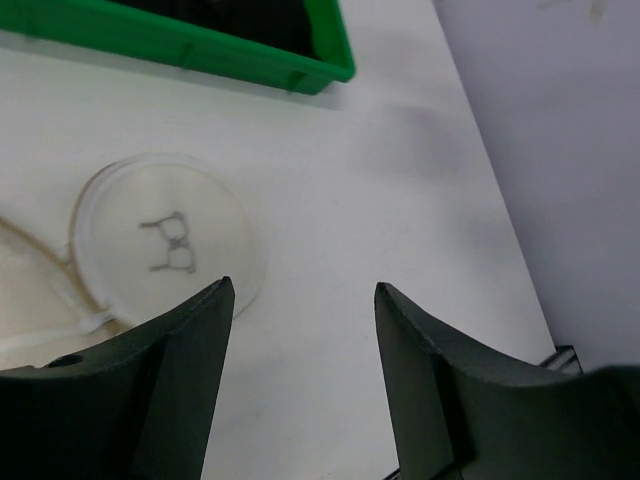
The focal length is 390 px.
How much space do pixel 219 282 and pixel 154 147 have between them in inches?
10.06

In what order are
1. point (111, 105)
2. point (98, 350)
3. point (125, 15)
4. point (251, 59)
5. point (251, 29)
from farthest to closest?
1. point (251, 29)
2. point (251, 59)
3. point (111, 105)
4. point (125, 15)
5. point (98, 350)

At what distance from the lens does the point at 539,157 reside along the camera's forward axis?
684 mm

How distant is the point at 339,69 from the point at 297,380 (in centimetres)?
33.4

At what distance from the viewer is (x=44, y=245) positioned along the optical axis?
0.924ft

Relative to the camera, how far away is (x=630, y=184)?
0.59 metres

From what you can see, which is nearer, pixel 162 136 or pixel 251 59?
pixel 162 136

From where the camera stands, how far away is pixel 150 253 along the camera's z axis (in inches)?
12.70

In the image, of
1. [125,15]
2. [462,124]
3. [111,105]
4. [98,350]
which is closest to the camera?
[98,350]

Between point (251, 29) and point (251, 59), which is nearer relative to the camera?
point (251, 59)

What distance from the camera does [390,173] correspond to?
1.747 ft

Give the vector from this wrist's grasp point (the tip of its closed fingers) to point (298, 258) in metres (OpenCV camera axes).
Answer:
(-0.015, -0.001, 0.258)

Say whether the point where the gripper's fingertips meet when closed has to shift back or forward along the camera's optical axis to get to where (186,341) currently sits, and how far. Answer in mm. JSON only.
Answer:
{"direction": "back", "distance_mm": 49}

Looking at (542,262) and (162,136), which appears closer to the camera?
(162,136)

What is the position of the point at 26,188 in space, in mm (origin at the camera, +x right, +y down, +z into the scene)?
(-215, -40, 284)

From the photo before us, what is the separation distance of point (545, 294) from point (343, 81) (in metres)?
0.54

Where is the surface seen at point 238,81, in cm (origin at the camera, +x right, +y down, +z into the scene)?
(-8.7, -17.6, 42.5)

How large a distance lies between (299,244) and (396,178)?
19.9cm

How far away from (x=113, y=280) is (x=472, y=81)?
735 millimetres

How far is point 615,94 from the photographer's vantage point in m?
0.59

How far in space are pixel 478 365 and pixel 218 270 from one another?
305 mm

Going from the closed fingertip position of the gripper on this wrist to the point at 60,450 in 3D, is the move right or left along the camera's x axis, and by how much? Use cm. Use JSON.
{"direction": "left", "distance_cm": 3.2}

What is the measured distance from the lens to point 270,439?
0.34 meters

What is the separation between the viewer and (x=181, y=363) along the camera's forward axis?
9.7 cm

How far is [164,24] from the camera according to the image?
319 millimetres

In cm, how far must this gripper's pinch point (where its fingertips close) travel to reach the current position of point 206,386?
4.9

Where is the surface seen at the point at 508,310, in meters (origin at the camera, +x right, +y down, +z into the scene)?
(0.297, 0.106, 0.608)
